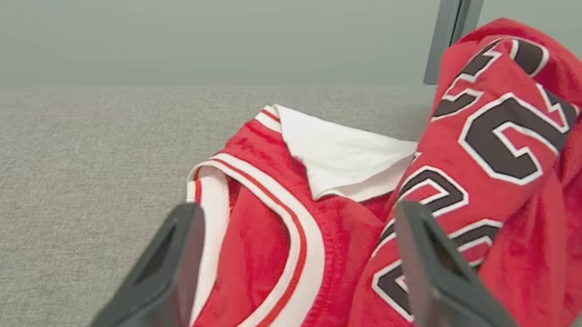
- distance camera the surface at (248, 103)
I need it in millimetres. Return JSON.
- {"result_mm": 389}
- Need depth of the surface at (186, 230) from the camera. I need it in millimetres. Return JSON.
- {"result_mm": 94}
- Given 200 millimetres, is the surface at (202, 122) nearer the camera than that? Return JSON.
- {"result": false}
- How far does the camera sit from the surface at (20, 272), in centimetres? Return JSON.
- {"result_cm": 22.4}
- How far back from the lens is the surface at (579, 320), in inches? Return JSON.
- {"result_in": 8.0}
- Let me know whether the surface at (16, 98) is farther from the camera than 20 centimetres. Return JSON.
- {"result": true}
